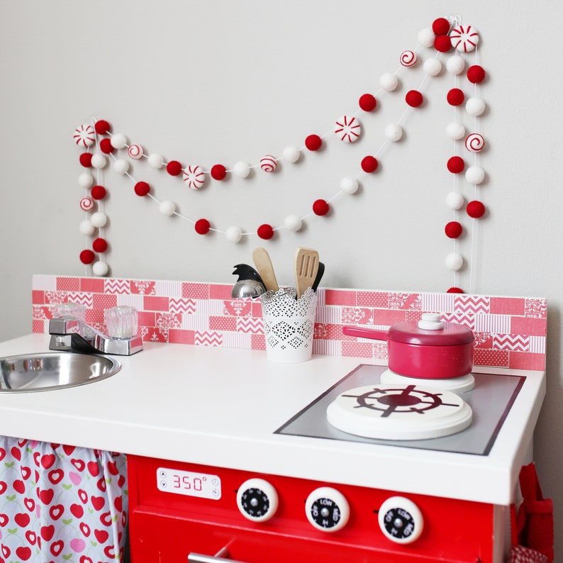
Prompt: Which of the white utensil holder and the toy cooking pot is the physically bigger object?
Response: the toy cooking pot

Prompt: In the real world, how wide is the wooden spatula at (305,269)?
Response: 0.04 m

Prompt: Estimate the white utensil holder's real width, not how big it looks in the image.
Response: 0.09 m

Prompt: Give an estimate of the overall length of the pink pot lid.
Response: 0.13 m

